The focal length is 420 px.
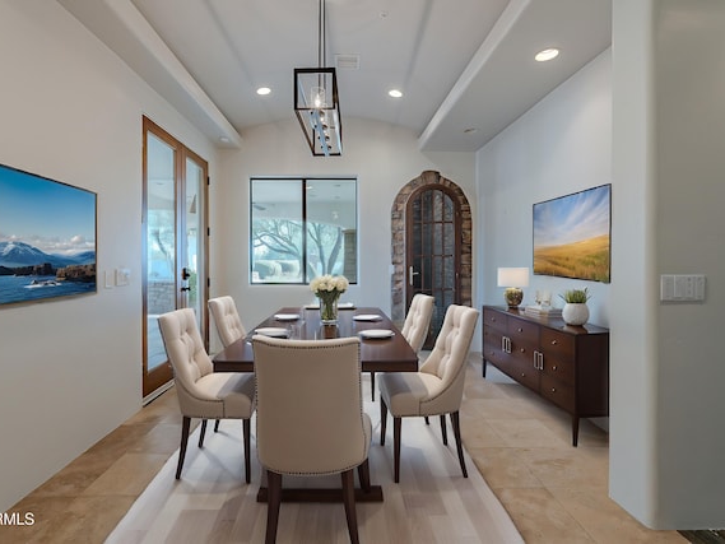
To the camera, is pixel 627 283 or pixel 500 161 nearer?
pixel 627 283

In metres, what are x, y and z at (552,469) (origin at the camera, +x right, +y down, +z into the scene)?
(1.15, 1.20, 2.57)

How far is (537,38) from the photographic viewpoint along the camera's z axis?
9.59 feet

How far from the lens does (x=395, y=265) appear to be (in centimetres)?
581

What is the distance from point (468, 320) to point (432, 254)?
3.49 metres

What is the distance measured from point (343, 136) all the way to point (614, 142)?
13.3ft

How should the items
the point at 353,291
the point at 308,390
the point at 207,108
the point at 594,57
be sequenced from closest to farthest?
the point at 308,390 < the point at 594,57 < the point at 207,108 < the point at 353,291

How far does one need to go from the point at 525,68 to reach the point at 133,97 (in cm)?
318

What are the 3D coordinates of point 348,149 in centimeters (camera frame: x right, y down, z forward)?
(-20, -168, 575)

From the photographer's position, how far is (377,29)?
349 cm

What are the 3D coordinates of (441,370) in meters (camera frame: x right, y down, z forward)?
(0.50, 0.63, 2.69)

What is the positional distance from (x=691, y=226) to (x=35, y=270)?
3328 millimetres

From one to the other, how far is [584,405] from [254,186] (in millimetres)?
4816

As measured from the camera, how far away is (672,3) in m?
1.92

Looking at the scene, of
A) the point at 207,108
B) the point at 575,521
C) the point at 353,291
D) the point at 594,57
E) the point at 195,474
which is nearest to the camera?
the point at 575,521

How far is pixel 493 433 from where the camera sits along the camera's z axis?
10.2 ft

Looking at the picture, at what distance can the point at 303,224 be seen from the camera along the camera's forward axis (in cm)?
599

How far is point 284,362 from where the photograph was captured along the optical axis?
1.65 metres

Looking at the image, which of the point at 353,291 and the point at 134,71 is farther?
the point at 353,291

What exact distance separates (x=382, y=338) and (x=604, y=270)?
1.78m

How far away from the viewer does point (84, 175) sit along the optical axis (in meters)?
2.75

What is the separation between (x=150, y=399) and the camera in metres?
3.72
